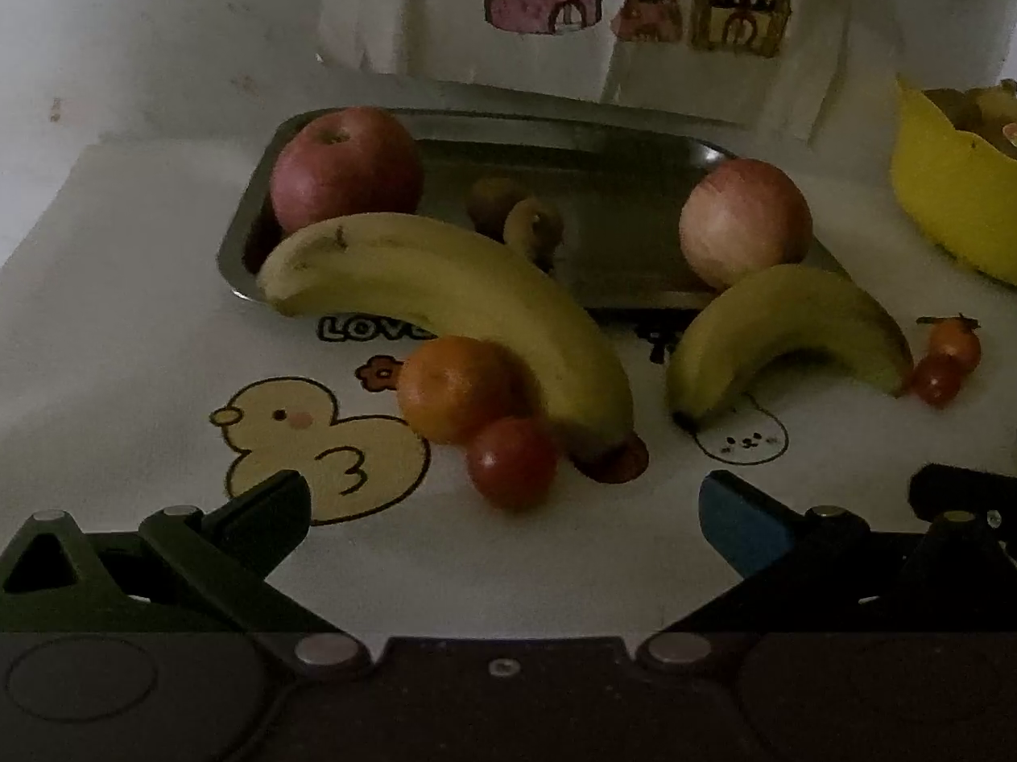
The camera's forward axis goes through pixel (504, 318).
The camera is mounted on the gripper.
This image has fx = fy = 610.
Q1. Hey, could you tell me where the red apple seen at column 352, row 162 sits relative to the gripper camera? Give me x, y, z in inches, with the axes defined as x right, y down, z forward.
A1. (-2.5, -2.7, 9.4)

